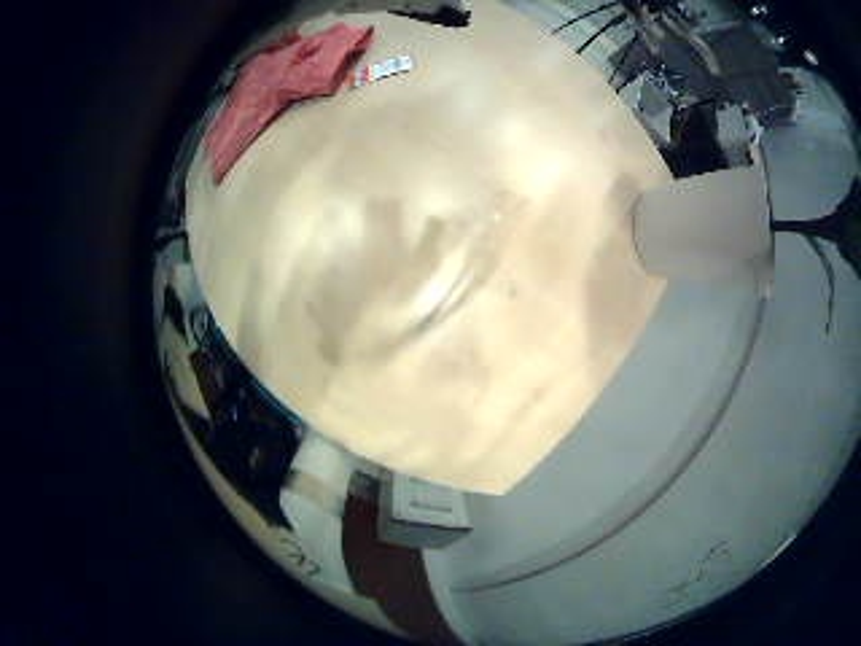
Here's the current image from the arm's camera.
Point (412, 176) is 0.0 cm above the work surface.
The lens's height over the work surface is 23.2 cm.
